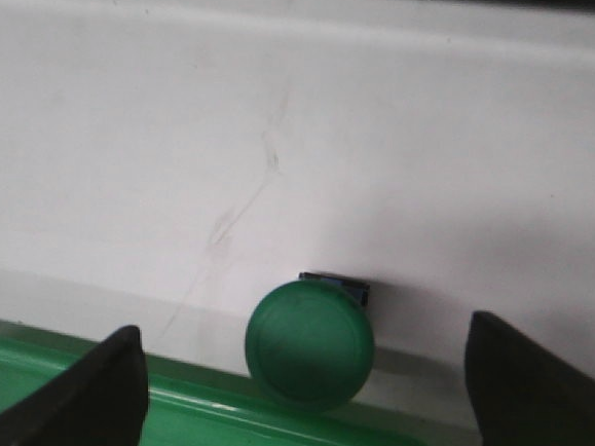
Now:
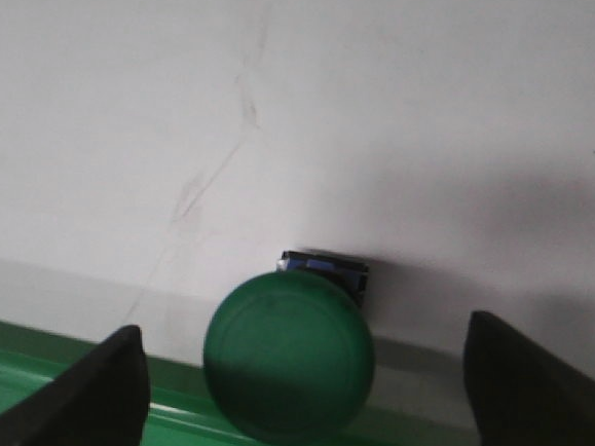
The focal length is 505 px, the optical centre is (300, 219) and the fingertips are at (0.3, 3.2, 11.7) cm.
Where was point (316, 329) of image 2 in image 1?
[330, 322]
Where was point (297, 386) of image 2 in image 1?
[315, 365]
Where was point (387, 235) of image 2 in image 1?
[386, 261]
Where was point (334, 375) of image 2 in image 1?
[343, 356]
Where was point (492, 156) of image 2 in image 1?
[471, 200]
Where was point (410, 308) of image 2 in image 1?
[405, 322]
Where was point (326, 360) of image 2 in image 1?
[337, 345]
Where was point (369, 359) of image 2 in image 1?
[370, 345]
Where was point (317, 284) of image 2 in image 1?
[331, 288]
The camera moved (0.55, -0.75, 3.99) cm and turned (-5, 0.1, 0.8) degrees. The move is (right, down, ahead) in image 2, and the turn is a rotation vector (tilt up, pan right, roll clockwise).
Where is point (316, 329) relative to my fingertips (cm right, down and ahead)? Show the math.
Match in image 1: (330, 322)
Lens distortion: small
Corrected for the turn = (330, 322) rotated by (5, -0.1, -0.8) degrees = (330, 276)
Disparity in y = 276 - 329 = -53 px
Pixels from centre = 276 - 219 = 57 px
Depth = (focal length × move down - pixels from centre × move ahead) / disparity = (505 × (-0.75) - 57 × 3.99) / (-53) = (-378.75 - 227.43) / (-53) = -606.18 / (-53) = 11.4 cm
Right of the camera = (x - centre x) × depth / focal length = (316 - 300) × 11.4 / 505 = 0.4 cm
Down from the camera = (y - centre y) × depth / focal length = (329 - 219) × 11.4 / 505 = 2.5 cm
Offset = (right, down, depth) - fingertips = (0.4, 2.5, 11.4) - (0.3, 3.2, 11.7) = (0.1, -0.7, -0.3) cm
Is that point where the fingertips would close? yes
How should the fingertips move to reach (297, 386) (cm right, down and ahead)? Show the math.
Match in image 1: (315, 365)
Lens distortion: small
Corrected for the turn = (315, 365) rotated by (5, -0.1, -0.8) degrees = (316, 318)
Disparity in y = 318 - 386 = -68 px
Pixels from centre = 318 - 219 = 99 px
Depth = (focal length × move down - pixels from centre × move ahead) / disparity = (505 × (-0.75) - 99 × 3.99) / (-68) = (-378.75 - 395.01) / (-68) = -773.76 / (-68) = 11.4 cm
Right of the camera = (x - centre x) × depth / focal length = (297 - 300) × 11.4 / 505 = -0.1 cm
Down from the camera = (y - centre y) × depth / focal length = (386 - 219) × 11.4 / 505 = 3.8 cm
Offset = (right, down, depth) - fingertips = (-0.1, 3.8, 11.4) - (0.3, 3.2, 11.7) = (-0.4, 0.6, -0.3) cm
Is that point where the fingertips would close? yes
